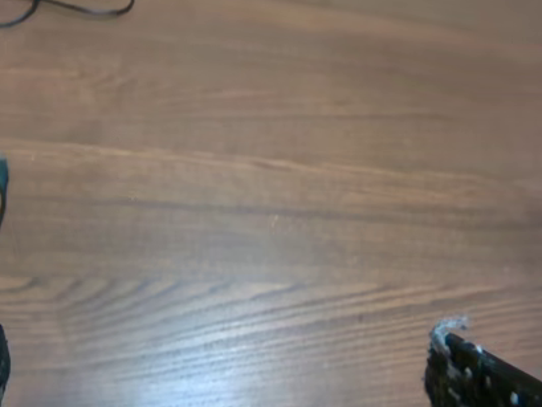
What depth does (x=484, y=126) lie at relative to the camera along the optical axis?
0.70 metres

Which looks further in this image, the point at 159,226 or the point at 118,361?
the point at 159,226

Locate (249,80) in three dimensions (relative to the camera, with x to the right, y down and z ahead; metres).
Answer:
(-0.031, -0.175, 0.608)

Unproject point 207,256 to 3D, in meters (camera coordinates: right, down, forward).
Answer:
(-0.065, 0.054, 0.434)

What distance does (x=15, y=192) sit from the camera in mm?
407

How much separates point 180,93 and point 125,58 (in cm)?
9.3

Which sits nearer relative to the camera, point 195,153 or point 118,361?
point 118,361

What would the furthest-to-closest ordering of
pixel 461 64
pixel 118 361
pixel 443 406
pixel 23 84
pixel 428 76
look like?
pixel 461 64 → pixel 428 76 → pixel 23 84 → pixel 118 361 → pixel 443 406

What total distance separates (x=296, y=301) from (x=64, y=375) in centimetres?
22.2

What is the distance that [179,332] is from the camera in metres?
0.38

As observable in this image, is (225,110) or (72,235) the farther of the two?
(225,110)

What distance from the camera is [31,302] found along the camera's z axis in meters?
0.36

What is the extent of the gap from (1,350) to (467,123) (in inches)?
28.48

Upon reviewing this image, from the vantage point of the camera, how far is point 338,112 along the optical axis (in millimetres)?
625

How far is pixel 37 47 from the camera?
0.53 metres

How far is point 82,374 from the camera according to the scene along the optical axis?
33.9 centimetres

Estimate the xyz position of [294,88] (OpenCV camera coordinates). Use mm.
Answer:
(33, -167, 627)

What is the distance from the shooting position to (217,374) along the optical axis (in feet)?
1.23

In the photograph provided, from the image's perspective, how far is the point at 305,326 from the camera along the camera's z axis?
42.5 cm

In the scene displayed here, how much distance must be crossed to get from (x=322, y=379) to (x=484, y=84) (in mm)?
615

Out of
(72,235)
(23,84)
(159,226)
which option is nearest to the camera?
(72,235)

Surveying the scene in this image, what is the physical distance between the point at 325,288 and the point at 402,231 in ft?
0.45

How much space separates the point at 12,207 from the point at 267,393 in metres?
0.30
